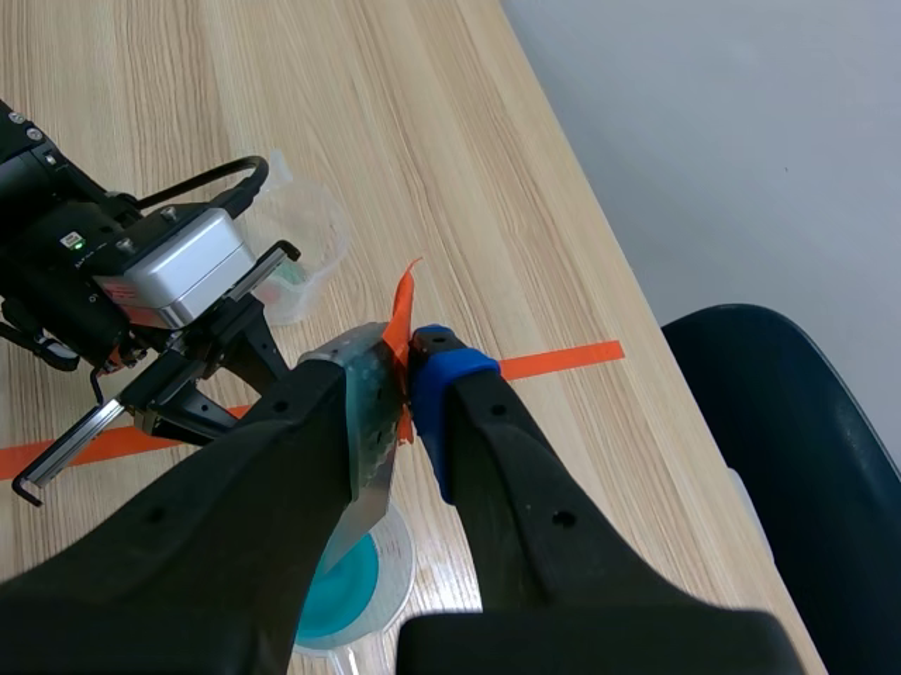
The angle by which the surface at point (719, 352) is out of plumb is 25 degrees.
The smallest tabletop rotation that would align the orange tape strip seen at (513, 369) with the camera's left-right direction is 18 degrees.
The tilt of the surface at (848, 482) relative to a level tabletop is 41 degrees.
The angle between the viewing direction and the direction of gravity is 33 degrees.
